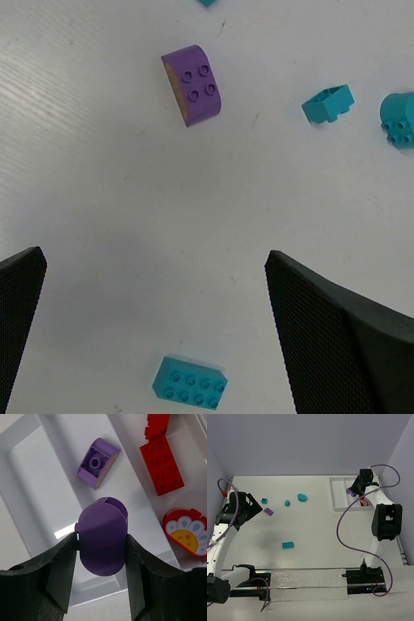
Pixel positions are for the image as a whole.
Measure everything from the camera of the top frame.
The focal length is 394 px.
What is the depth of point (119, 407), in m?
0.356
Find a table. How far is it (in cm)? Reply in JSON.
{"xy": [0, 115], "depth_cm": 29.4}
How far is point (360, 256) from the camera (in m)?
0.422
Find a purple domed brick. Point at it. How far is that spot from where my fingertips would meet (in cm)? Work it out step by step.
Where the fingertips would meet: pixel (153, 254), depth ≈ 14.9 cm
Purple domed brick: pixel (195, 85), depth ≈ 31.9 cm
Forward = object depth - fingertip depth = 31.9 - 14.9 = 17.0 cm
Right of the fingertips ≈ 2.8 cm
Down from the fingertips ≈ -11.7 cm
Straight-line distance = sqrt(forward^2 + right^2 + down^2) = sqrt(17.0^2 + 2.8^2 + (-11.7)^2) = 20.8 cm
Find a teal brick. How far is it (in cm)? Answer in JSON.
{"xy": [191, 380], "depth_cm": 35.5}
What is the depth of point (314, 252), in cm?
40.1
